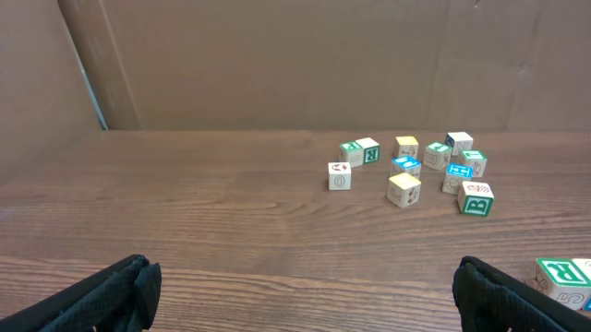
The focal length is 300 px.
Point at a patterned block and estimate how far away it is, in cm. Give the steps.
Location: (438, 151)
Edge pixels: (433, 167), (441, 143)
Apparent size = √((441 − 433)² + (167 − 143)²) = 25 px
Actual size ≈ 3.8 cm
Depth = focal length × actual size ÷ apparent size = 300 × 3.8 ÷ 25 = 45.6 cm
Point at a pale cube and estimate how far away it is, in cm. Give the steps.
Location: (339, 169)
Edge pixels: (339, 162), (339, 189)
Apparent size = 189 − 162 = 27 px
Actual size ≈ 3.8 cm
Depth = focal length × actual size ÷ apparent size = 300 × 3.8 ÷ 27 = 42.2 cm
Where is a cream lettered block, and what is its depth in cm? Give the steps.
Location: (403, 183)
Edge pixels: (400, 206), (406, 174)
Apparent size = √((406 − 400)² + (206 − 174)²) = 33 px
Actual size ≈ 4.3 cm
Depth = focal length × actual size ÷ apparent size = 300 × 4.3 ÷ 33 = 39.1 cm
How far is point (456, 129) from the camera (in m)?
0.594
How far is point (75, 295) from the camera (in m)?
0.070
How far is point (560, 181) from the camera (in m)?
0.420
